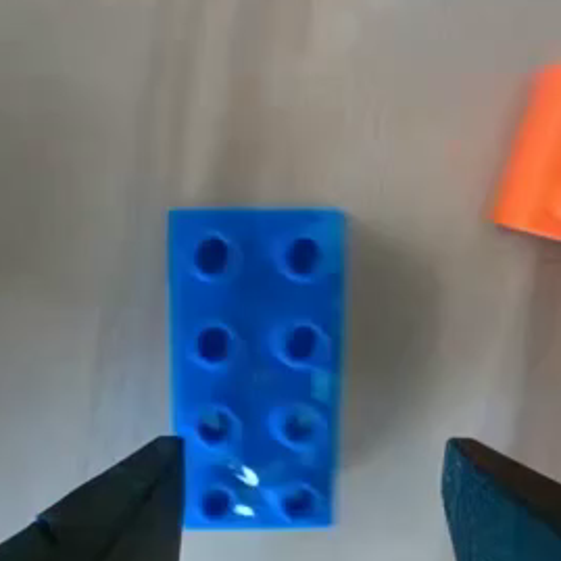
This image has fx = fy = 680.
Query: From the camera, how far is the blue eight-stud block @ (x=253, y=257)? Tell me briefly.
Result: Looks like 122 mm.
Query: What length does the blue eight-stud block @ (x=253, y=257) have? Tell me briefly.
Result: About 62 mm.
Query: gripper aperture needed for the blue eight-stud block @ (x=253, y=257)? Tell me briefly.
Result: I'd say 31 mm.
